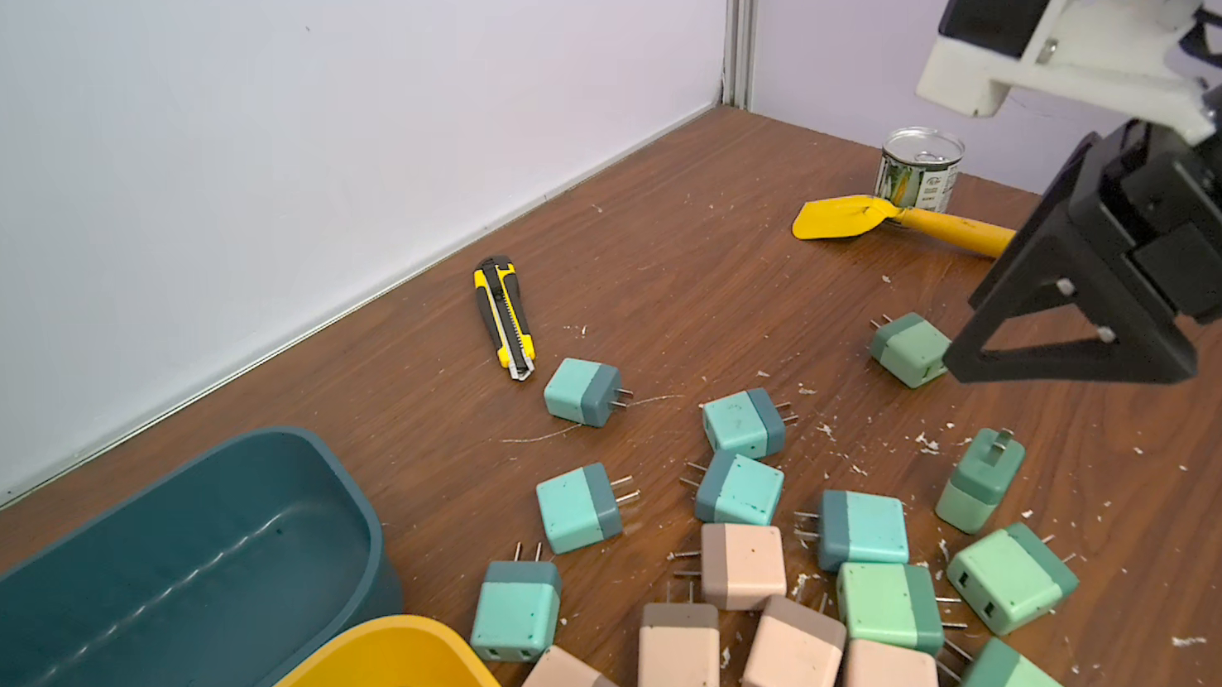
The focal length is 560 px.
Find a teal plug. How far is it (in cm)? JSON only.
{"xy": [988, 469], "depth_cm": 31.7}
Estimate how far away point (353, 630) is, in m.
0.258
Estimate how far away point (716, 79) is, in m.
0.808
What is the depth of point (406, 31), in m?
0.494
